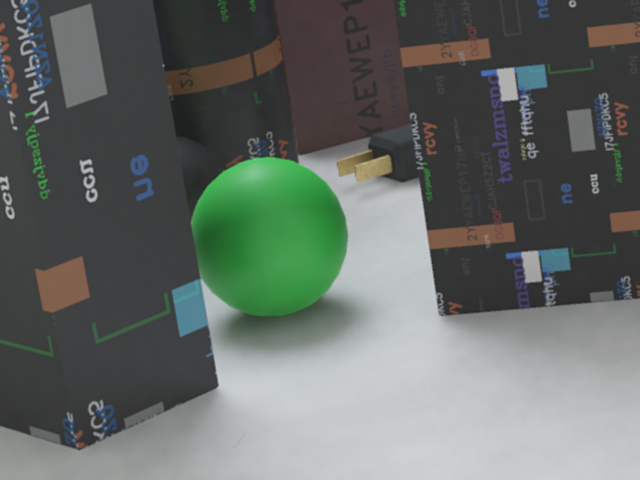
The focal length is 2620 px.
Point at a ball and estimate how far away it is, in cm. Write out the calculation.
Pixel: (269, 237)
Opposite edges: (257, 158), (284, 314)
Span in pixels = √((284 − 257)² + (314 − 158)²) = 158 px
Physical span ≈ 5.1 cm
Depth = focal length × physical span / span in pixels = 2620 × 5.1 / 158 = 84.6 cm
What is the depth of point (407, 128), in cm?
100.2
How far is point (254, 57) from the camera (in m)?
0.97
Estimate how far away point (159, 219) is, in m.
0.78
